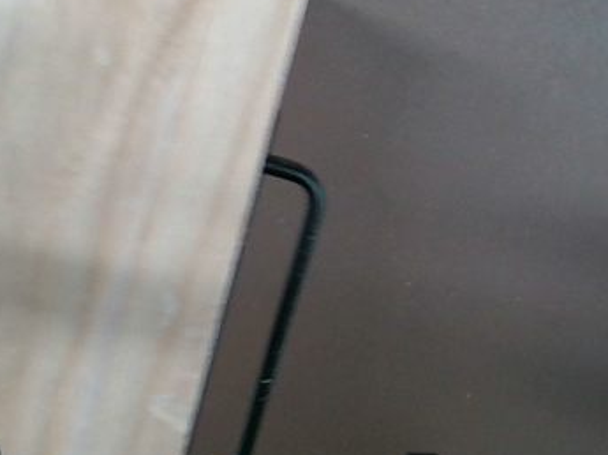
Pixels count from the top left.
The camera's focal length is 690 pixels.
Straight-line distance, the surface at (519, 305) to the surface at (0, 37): 0.388m.
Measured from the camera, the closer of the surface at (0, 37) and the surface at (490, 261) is the surface at (0, 37).
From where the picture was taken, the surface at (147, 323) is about 0.253m away.
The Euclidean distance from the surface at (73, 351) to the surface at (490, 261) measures 0.315m.
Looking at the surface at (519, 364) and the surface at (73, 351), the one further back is the surface at (519, 364).
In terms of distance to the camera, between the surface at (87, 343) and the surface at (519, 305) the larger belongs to the surface at (519, 305).
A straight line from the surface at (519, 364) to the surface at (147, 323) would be 0.336m long.
